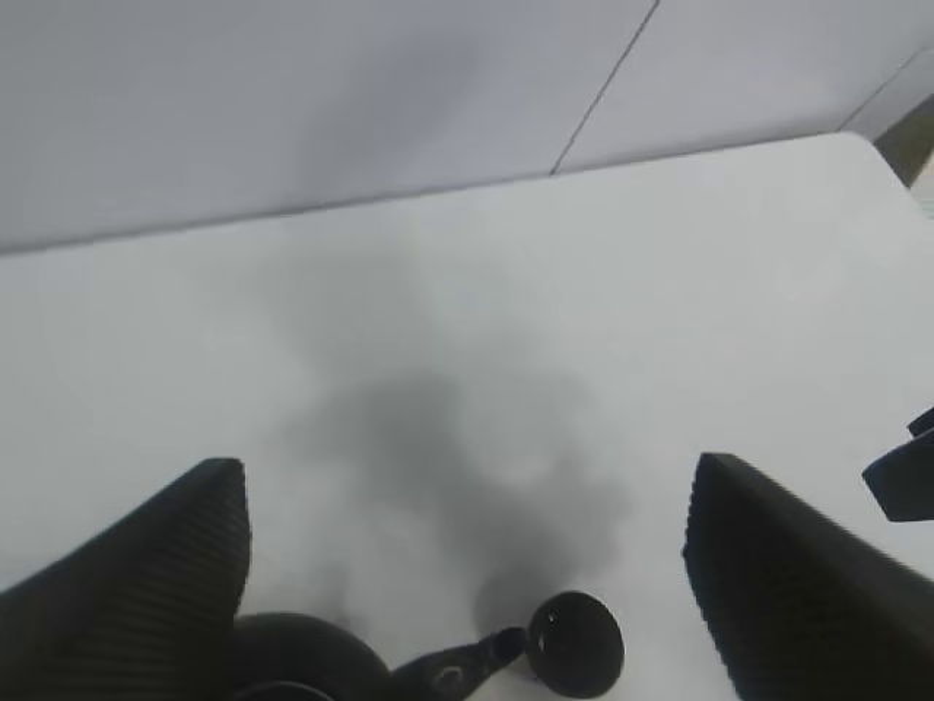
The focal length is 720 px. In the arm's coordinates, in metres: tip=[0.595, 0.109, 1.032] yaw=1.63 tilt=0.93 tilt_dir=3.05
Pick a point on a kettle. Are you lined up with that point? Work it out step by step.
Kettle: pixel (292, 657)
Going straight down, the gripper lands at: (341, 666)
Offset right in the image ≈ -0.021 m
Offset up in the image ≈ 0.003 m
Image right, in the arm's axes = (cos(yaw), sin(yaw)) = (cos(1.63), sin(1.63)) = (-0.059, 0.998)
Image up, in the arm's axes = (-sin(yaw), cos(yaw)) = (-0.998, -0.059)
Move = offset right · image right + offset up · image up = -0.021 · (-0.059, 0.998) + 0.003 · (-0.998, -0.059) = (-0.002, -0.021) m
New position = tip + move = (0.595, 0.109) + (-0.002, -0.021) = (0.593, 0.088) m
Length of the move = √((-0.002)² + (-0.021)²) = 0.021 m
Lined up (within 0.02 m)? 0.021 ≥ 0.02, so no
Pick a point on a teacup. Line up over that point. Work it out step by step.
Teacup: pixel (577, 643)
Going straight down, the gripper lands at: (341, 666)
Offset right in the image ≈ 0.132 m
Offset up in the image ≈ 0.022 m
Image right, in the arm's axes = (cos(yaw), sin(yaw)) = (cos(1.63), sin(1.63)) = (-0.059, 0.998)
Image up, in the arm's axes = (-sin(yaw), cos(yaw)) = (-0.998, -0.059)
Move = offset right · image right + offset up · image up = 0.132 · (-0.059, 0.998) + 0.022 · (-0.998, -0.059) = (-0.030, 0.130) m
New position = tip + move = (0.595, 0.109) + (-0.030, 0.130) = (0.565, 0.239) m
Length of the move = √((-0.030)² + 0.130²) = 0.133 m
Lined up before the move (within 0.02 m)? 0.133 ≥ 0.02, so no
